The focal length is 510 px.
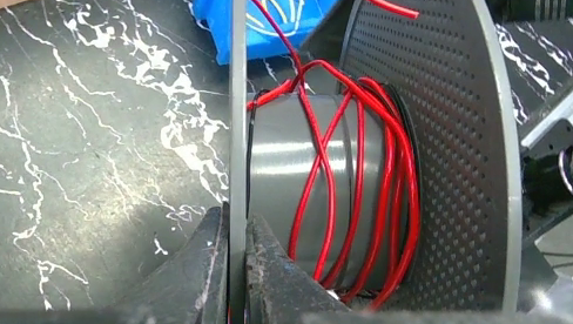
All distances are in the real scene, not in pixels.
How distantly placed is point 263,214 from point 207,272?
76mm

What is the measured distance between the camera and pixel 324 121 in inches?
7.12

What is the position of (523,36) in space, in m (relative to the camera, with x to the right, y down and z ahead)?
(0.289, -0.154, 0.644)

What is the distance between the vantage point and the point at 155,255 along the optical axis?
1.353 feet

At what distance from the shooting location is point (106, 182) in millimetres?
414

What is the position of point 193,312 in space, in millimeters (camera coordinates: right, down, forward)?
(-14, 22, 73)

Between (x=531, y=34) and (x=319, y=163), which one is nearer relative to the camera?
(x=319, y=163)

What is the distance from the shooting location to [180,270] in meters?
0.09

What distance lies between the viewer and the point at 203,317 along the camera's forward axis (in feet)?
0.24

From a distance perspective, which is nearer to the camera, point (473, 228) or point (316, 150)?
point (473, 228)

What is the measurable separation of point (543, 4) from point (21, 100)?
0.39 m

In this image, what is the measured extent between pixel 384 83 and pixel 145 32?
334 millimetres

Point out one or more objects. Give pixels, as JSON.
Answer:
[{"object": "red cable", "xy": [349, 188]}]

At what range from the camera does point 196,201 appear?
438 mm

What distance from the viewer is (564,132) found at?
1.971ft

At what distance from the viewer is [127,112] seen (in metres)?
0.44

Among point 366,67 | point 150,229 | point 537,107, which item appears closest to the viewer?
point 366,67

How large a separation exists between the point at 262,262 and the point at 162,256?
335mm
